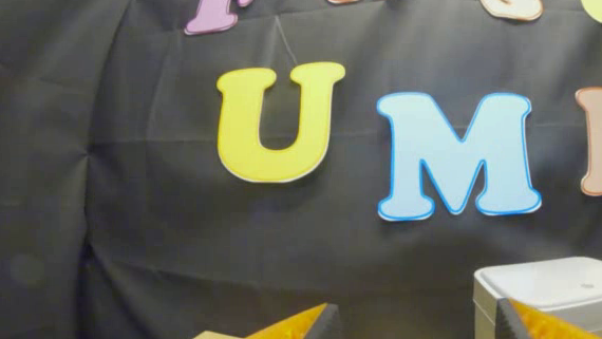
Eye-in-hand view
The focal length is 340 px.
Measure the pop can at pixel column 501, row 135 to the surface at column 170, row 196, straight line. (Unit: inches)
The camera can't see the pop can from here.
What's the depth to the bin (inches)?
9.6 inches
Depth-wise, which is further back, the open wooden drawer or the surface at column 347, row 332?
I can't answer that: there isn't an open wooden drawer in the photo.
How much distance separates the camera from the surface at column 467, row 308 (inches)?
26.3 inches
